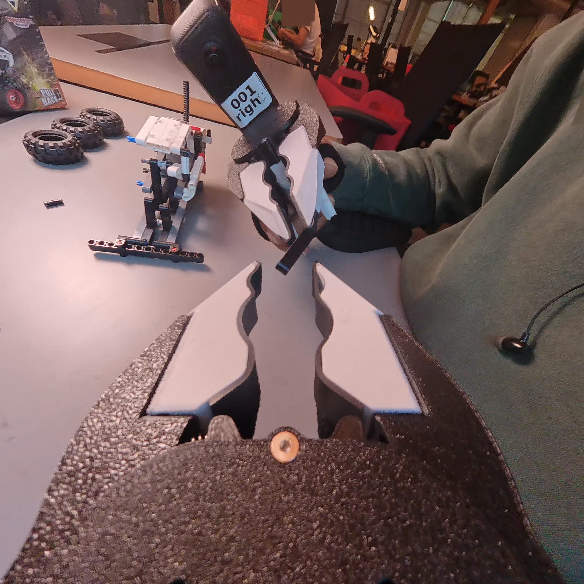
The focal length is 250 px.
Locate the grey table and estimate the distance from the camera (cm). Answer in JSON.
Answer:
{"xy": [79, 316], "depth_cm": 19.3}

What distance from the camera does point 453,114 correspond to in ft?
10.151

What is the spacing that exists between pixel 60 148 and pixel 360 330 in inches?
16.52

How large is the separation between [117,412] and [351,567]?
0.060 m

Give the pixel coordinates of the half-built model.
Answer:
[167, 177]

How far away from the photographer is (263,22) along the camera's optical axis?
7.393ft

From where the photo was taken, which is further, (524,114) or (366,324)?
(524,114)

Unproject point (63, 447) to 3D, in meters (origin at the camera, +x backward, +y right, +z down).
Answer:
(-0.141, -0.131, 0.090)

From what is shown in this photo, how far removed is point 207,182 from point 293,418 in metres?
0.345

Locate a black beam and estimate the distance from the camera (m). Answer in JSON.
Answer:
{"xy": [292, 252], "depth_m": 0.144}

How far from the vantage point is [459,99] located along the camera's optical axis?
2.960 metres

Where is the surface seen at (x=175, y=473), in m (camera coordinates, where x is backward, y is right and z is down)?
(-0.048, -0.023, 0.035)

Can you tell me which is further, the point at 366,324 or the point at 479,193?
the point at 479,193

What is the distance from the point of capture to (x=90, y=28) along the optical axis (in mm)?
721

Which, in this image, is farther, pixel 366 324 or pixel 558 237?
pixel 558 237

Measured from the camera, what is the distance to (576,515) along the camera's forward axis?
5.56 inches

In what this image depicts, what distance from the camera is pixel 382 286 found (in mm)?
307

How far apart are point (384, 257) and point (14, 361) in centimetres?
37.9

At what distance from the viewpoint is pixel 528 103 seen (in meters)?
0.242

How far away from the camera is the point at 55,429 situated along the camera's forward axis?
0.477 feet
